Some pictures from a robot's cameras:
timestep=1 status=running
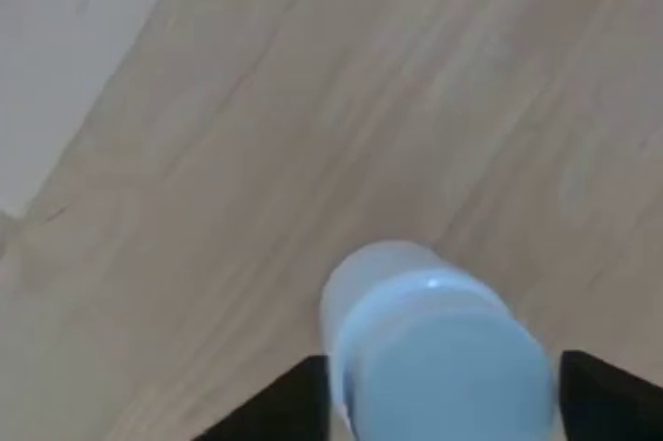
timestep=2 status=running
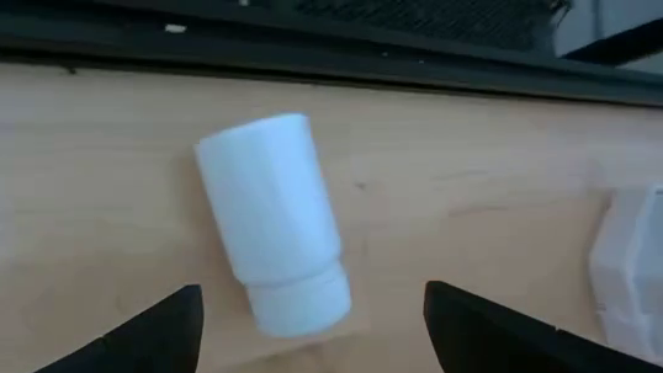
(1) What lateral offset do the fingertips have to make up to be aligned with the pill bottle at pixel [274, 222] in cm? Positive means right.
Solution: -1.0
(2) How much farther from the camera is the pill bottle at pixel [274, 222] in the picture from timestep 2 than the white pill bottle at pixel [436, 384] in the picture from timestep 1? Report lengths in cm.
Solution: 3.5
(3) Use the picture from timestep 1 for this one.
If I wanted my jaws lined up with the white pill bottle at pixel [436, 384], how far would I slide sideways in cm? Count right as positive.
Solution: -0.2
